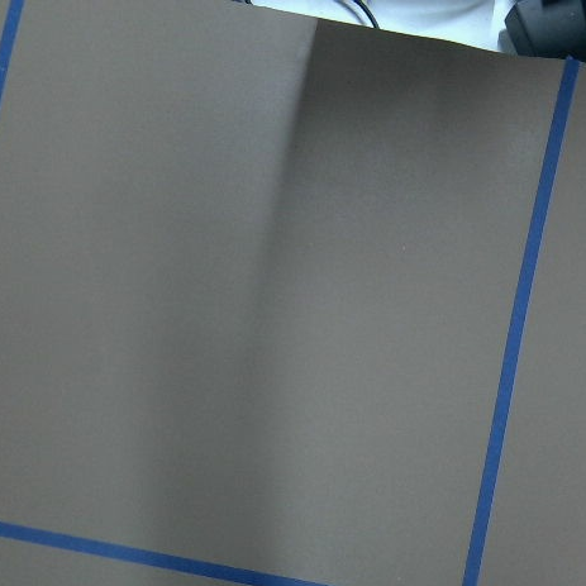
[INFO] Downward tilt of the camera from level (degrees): 86
